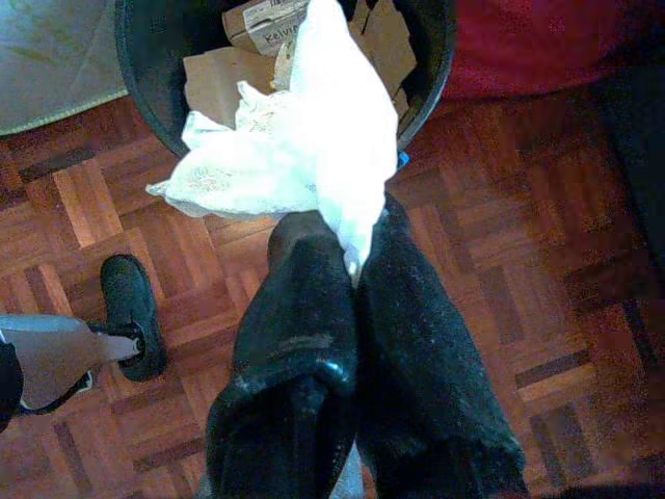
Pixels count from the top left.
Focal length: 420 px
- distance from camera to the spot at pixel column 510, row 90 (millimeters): 573
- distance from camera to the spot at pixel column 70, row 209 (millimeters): 645
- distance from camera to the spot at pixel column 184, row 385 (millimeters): 661
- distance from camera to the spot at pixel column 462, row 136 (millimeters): 630
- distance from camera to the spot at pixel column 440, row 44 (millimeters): 358
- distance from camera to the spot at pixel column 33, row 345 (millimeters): 344
